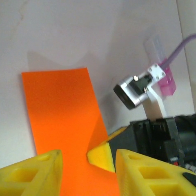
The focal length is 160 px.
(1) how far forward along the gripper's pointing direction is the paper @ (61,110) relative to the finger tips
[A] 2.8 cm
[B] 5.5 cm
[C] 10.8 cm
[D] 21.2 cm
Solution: C
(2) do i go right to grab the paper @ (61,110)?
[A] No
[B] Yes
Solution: A
